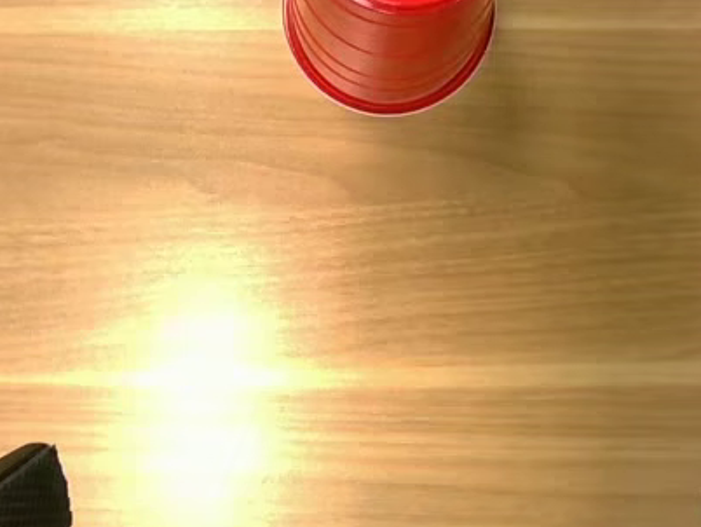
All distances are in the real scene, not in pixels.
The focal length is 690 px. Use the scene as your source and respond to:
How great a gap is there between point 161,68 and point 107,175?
0.175ft

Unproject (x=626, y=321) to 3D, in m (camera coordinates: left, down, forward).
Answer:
(-0.130, 0.027, 0.315)

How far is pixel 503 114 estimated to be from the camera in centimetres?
30.5

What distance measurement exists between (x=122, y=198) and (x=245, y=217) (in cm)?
5.5

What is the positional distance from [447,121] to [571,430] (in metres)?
0.16

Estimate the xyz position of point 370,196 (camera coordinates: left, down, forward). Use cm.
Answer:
(-0.9, -3.1, 31.0)

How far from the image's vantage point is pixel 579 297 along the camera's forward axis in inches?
12.36

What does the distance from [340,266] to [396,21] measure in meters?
0.13

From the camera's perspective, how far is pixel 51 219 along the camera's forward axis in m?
0.31

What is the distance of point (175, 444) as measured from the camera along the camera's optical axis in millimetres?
322

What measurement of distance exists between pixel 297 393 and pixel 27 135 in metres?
0.17

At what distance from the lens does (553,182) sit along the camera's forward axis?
1.013 feet

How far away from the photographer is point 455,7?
0.20m

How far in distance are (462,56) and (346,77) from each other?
0.05 metres

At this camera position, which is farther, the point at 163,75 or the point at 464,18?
the point at 163,75

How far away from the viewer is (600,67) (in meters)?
0.30

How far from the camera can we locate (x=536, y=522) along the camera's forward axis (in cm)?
32.5

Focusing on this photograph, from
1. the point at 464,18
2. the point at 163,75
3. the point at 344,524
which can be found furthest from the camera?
the point at 344,524

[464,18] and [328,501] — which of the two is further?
[328,501]

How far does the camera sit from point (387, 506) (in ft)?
1.06

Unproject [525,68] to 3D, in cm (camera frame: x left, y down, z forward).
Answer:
(-7.9, -8.8, 30.3)

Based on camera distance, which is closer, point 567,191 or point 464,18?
point 464,18

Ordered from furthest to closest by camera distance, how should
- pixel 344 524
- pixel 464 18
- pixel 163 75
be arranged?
pixel 344 524 > pixel 163 75 > pixel 464 18
